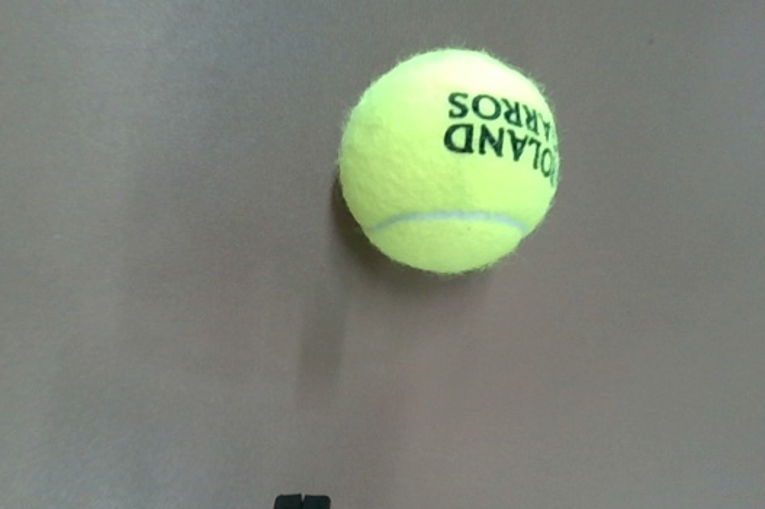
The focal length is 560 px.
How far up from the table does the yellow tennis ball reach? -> 2.4 inches
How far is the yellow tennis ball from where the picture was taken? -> 5.9 inches
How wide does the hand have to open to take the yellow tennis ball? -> 2.5 inches
